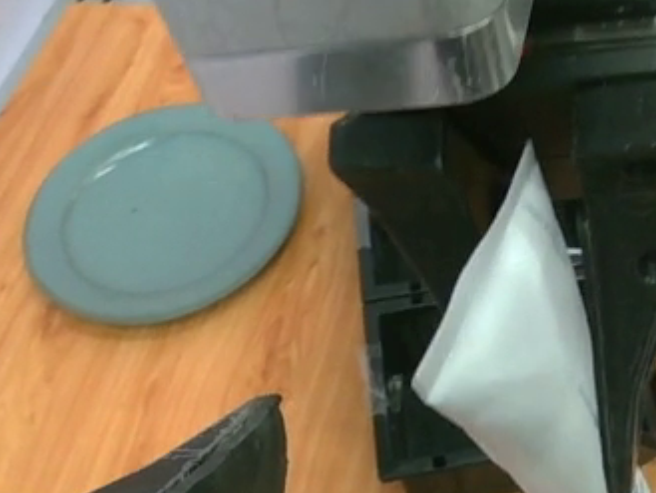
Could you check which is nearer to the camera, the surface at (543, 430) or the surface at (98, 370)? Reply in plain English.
That's the surface at (543, 430).

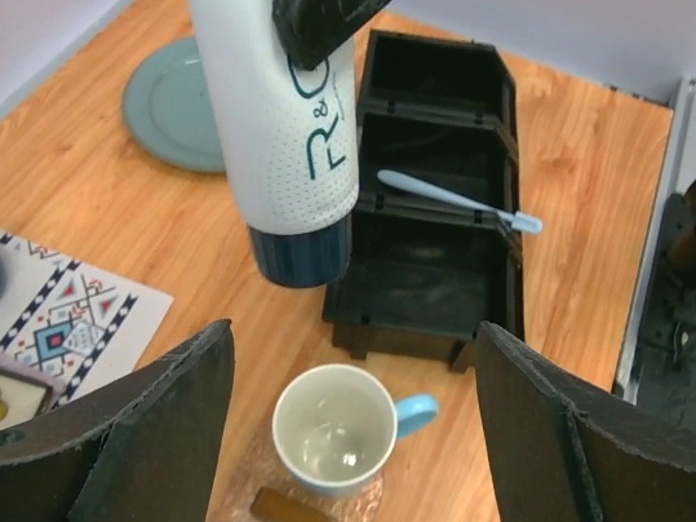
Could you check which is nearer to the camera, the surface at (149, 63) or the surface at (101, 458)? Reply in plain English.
That's the surface at (101, 458).

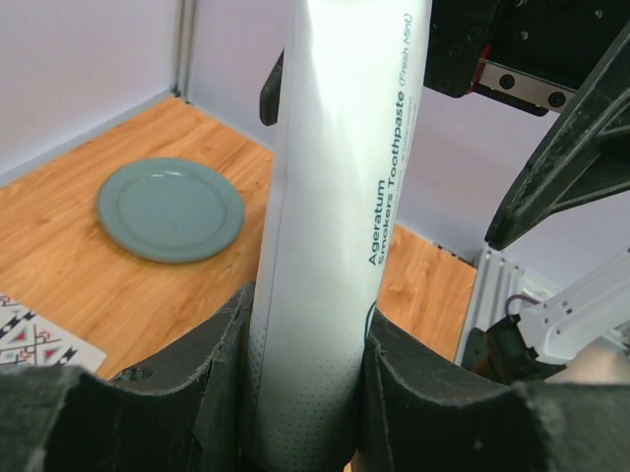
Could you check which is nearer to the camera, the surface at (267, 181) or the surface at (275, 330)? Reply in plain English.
That's the surface at (275, 330).

